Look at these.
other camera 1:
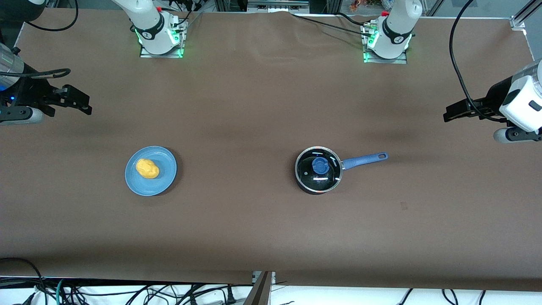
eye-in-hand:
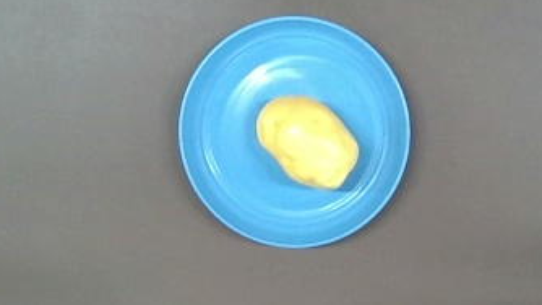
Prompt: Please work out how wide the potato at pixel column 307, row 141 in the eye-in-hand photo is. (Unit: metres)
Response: 0.061

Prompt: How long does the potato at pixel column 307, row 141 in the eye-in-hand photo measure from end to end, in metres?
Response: 0.091

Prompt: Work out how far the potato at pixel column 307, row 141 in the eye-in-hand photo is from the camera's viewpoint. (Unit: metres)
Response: 0.515

